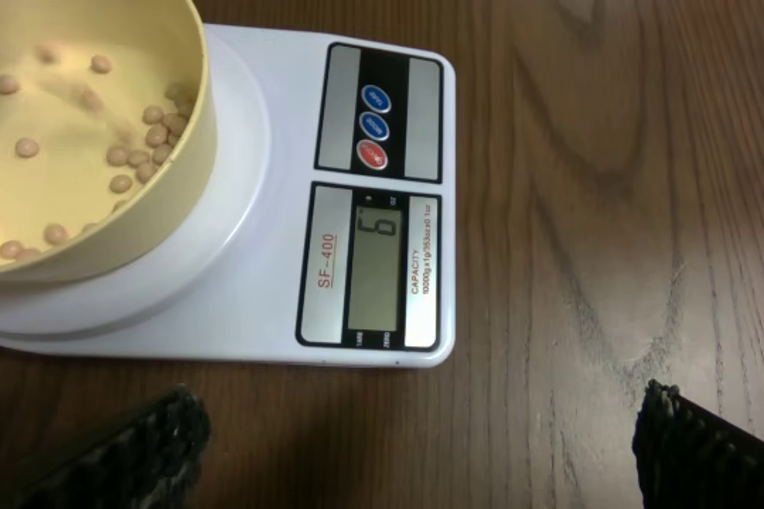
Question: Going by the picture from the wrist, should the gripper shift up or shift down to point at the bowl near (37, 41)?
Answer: It has to go up to point at the bowl near (37, 41).

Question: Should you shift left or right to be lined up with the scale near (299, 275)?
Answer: I'm going with left.

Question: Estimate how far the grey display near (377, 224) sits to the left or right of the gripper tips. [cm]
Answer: About 2.0 centimeters to the left, I think.

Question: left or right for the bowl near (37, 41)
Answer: Looks like left.

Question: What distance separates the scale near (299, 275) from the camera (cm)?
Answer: 17.9 centimeters or so.

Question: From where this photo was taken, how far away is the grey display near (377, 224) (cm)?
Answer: It's about 19.3 centimeters away.

